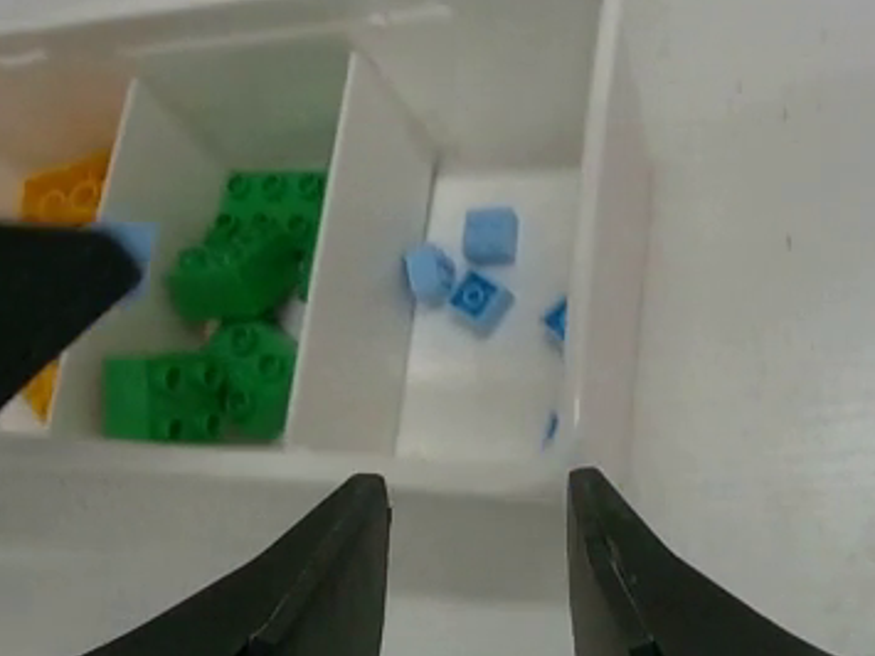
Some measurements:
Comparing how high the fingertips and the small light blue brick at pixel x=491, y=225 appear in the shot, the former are lower.
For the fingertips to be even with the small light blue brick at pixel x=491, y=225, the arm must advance 164 millimetres.
